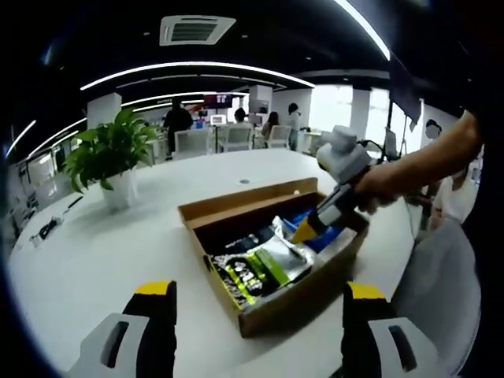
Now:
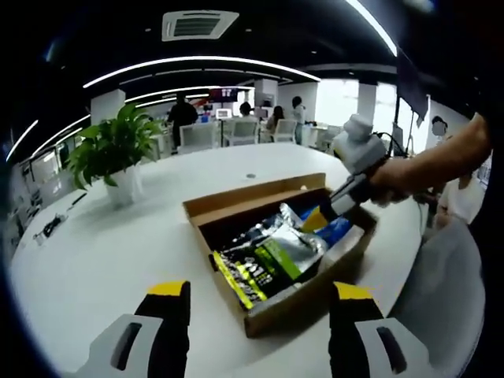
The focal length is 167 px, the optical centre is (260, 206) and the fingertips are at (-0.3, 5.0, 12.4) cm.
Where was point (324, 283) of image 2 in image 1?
[315, 283]
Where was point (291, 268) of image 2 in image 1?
[281, 276]
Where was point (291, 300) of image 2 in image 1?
[284, 298]
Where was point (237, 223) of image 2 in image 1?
[231, 227]
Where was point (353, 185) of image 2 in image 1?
[339, 195]
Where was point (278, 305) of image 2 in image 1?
[272, 303]
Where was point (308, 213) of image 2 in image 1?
[300, 217]
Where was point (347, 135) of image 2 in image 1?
[331, 147]
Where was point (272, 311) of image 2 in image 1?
[267, 309]
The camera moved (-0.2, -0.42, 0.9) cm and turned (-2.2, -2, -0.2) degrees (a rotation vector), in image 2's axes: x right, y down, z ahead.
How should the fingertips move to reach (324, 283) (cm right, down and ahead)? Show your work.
In image 1: (315, 283)
Lens distortion: too large to triangulate
Depth by eye ≈ 22.2 cm
Right of the camera ≈ 9.6 cm
Down from the camera ≈ 11.7 cm
Offset = (right, down, depth) − fingertips = (9.6, 11.7, 22.2) − (-0.3, 5.0, 12.4) = (9.9, 6.7, 9.8) cm
Would closing now pinch that exact spot? no
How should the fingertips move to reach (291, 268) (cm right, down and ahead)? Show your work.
In image 1: (281, 276)
Lens distortion: small
Without the rotation = (281, 276) rotated by (2.2, 2, 0.2) degrees = (286, 269)
Parallax in x = 286 − 291 = -5 px, too small to triangulate
Depth by eye ≈ 23.3 cm
Right of the camera ≈ 4.6 cm
Down from the camera ≈ 9.2 cm
Offset = (right, down, depth) − fingertips = (4.6, 9.2, 23.3) − (-0.3, 5.0, 12.4) = (4.9, 4.2, 10.9) cm
Would closing now pinch that exact spot? no
